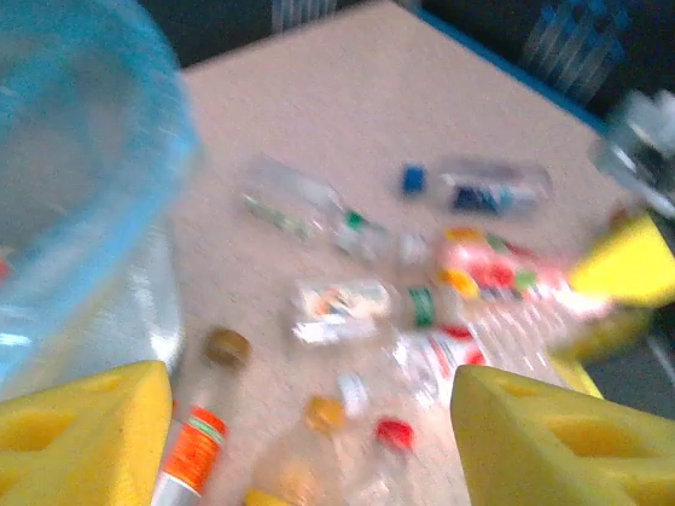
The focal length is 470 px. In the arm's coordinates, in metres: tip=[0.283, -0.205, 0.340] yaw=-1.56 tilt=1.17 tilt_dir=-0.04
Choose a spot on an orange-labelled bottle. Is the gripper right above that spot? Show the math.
Orange-labelled bottle: at (192, 458)
Spot straight below the gripper: below the image
Error right in the image ~ -0.054 m
Error up in the image ~ 0.044 m
Image right, in the arm's axes = (cos(yaw), sin(yaw)) = (cos(-1.56), sin(-1.56)) = (0.011, -1.000)
Image up, in the arm's axes = (-sin(yaw), cos(yaw)) = (1.000, 0.011)
Move = error right * image right + error up * image up = -0.054 * (0.011, -1.000) + 0.044 * (1.000, 0.011) = (0.043, 0.054) m
New position = tip + move = (0.283, -0.205) + (0.043, 0.054) = (0.326, -0.151) m
Length of the move = sqrt(0.043**2 + 0.054**2) = 0.069 m
Lined up (within 0.02 m)? 0.069 >= 0.02, so no
